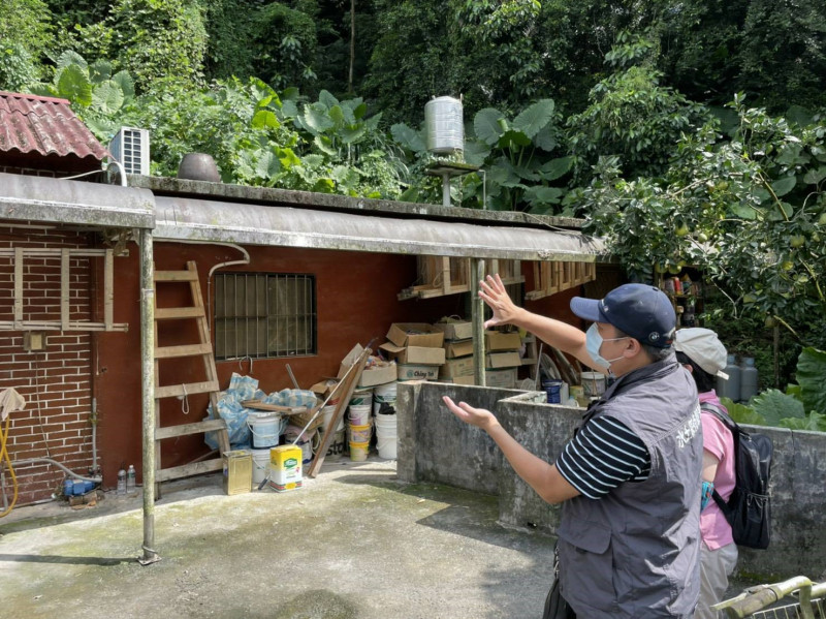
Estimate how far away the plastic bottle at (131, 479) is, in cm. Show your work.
Edges: (131, 464), (131, 493)
Real span ≈ 31.9 cm
Span in pixels = 493 - 464 = 29 px
Focal length ≈ 630 px
Depth = focal length × real span / span in pixels = 630 × 31.9 / 29 = 693.0 cm
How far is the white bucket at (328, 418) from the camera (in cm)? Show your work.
Edges: (335, 405), (336, 431)
Real span ≈ 33.0 cm
Span in pixels = √((336 - 335)² + (431 - 405)²) = 26 px
Depth = focal length × real span / span in pixels = 630 × 33.0 / 26 = 799.6 cm
